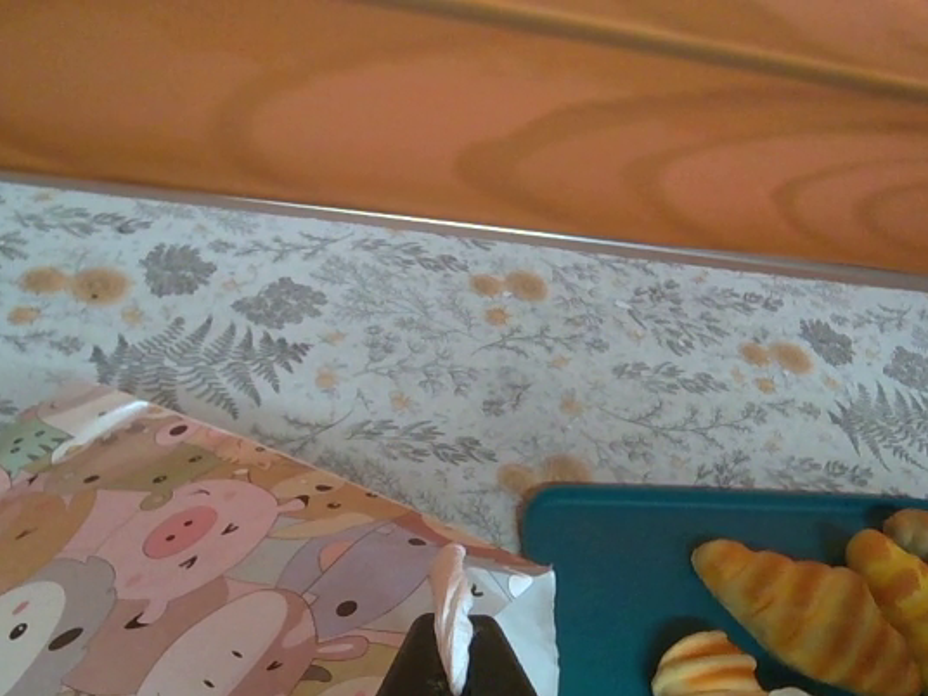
1. Determine whether the croissant at pixel 814,615 is narrower than 10 cm. (Y/N)
Y
2. Tell me the distance from the viewpoint to the teal tray at pixel 618,544. Use centimeters.
46.7
